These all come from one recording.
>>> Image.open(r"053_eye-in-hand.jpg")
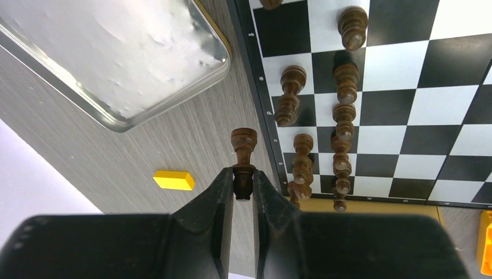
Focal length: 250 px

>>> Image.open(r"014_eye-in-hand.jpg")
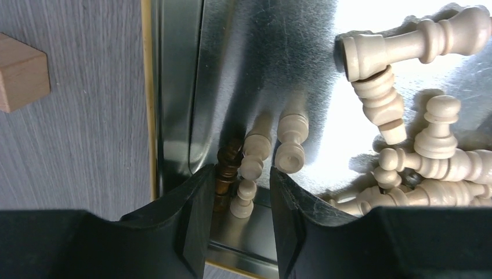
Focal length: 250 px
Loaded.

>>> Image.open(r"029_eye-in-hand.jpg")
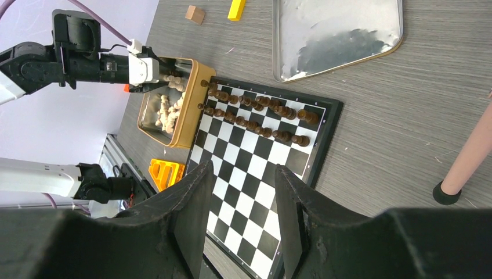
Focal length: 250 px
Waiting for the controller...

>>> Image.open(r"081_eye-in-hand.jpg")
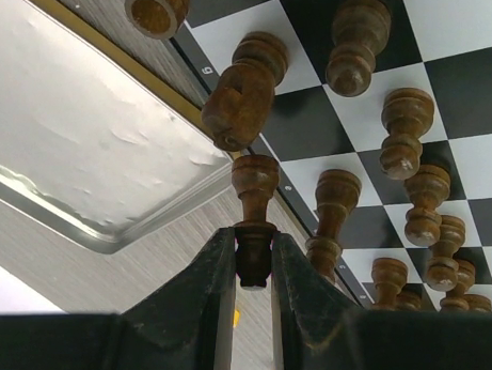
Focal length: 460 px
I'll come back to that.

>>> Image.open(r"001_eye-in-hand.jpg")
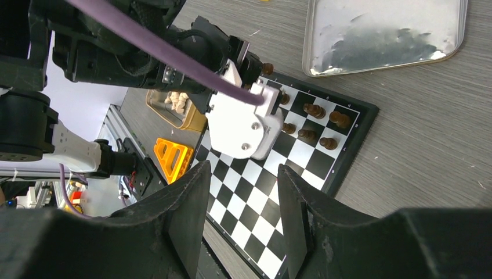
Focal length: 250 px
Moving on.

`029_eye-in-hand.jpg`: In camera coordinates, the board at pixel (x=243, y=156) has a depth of 41.6cm.
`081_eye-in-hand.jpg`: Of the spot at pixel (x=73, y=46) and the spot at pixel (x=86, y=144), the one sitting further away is the spot at pixel (x=86, y=144).
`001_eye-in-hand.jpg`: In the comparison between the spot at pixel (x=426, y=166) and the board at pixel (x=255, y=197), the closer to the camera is the spot at pixel (x=426, y=166).
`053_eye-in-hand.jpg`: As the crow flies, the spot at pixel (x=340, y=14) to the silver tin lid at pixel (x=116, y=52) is 17.8cm.
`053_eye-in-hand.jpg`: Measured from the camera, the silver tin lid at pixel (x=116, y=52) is 21.1cm away.
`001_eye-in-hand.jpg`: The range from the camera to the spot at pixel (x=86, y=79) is 18.4cm.
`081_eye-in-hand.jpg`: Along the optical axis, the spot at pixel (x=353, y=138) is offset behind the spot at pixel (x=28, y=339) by 12.7cm.
